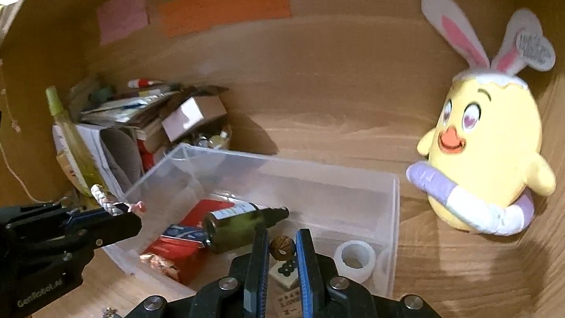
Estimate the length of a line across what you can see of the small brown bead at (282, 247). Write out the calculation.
Actual size ≈ 1.4 cm
Edges: (282, 236), (282, 261)
Apparent size = 261 − 236 = 25 px
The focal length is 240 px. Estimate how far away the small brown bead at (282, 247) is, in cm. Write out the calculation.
Distance from the camera = focal length × actual size / apparent size = 240 × 1.4 / 25 = 13.4 cm
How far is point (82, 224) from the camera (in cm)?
12.0
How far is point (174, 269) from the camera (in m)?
0.198
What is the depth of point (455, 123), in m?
0.190
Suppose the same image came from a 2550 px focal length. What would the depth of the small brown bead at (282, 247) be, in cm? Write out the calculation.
Distance from the camera = focal length × actual size / apparent size = 2550 × 1.4 / 25 = 142.8 cm
